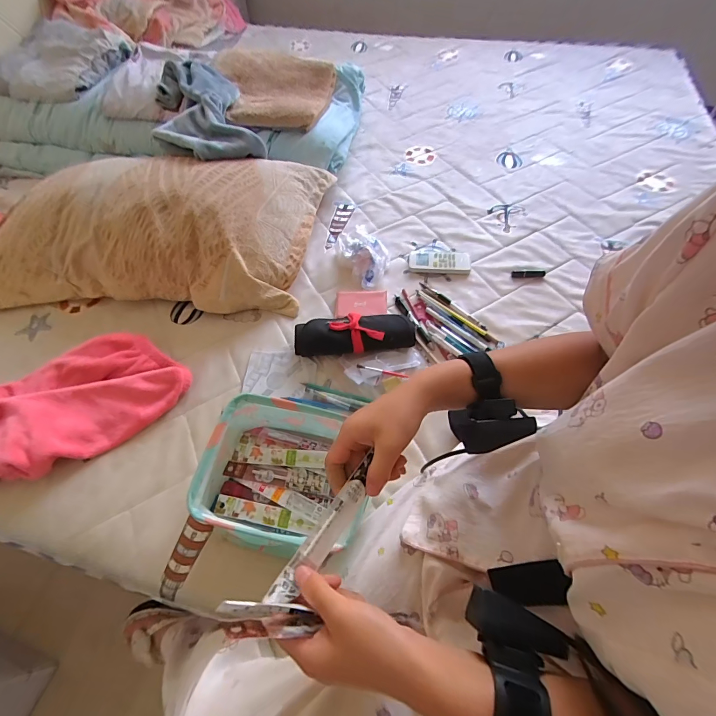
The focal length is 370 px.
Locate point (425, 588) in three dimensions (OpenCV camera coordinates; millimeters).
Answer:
(66, 225, 376)

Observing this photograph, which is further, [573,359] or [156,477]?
[156,477]

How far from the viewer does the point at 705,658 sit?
0.197 metres

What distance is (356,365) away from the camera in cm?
62.5

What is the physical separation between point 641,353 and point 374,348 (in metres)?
0.420

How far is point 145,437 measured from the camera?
60.7 cm

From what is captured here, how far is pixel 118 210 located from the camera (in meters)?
0.681

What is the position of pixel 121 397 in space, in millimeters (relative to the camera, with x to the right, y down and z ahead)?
(-393, 63, 606)

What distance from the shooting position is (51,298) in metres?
0.740

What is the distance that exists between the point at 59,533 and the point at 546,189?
1.204 metres

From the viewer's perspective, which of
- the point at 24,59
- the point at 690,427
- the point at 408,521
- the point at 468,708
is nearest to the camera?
the point at 690,427

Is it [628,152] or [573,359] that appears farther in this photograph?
[628,152]

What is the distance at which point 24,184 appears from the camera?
0.947 m

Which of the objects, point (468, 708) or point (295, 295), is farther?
point (295, 295)

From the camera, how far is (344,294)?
2.376 feet

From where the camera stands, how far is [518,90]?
1193 millimetres

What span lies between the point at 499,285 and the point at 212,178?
2.042ft

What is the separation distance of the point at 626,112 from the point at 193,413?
1.514m

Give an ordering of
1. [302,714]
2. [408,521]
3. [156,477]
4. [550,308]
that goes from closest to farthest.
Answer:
[302,714]
[408,521]
[156,477]
[550,308]

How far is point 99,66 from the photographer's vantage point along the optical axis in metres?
0.960

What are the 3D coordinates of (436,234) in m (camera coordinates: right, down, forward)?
(0.182, -0.291, 0.836)

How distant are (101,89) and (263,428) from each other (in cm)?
99.5

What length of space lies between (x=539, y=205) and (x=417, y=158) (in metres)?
0.360
